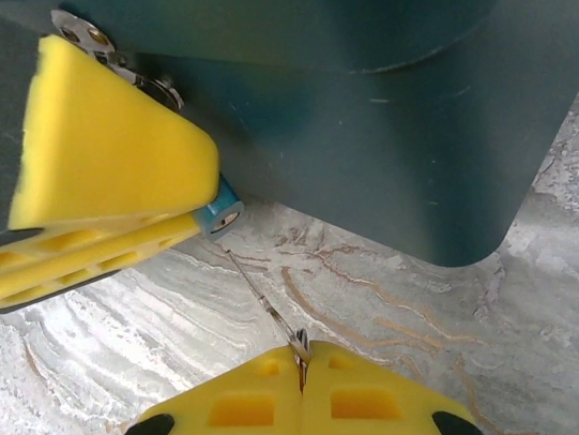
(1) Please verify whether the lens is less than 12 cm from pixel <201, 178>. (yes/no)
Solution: yes
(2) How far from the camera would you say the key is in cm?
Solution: 15.6
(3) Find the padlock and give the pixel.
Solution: <219, 214>
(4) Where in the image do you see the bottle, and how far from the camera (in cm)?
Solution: can't see any bottle
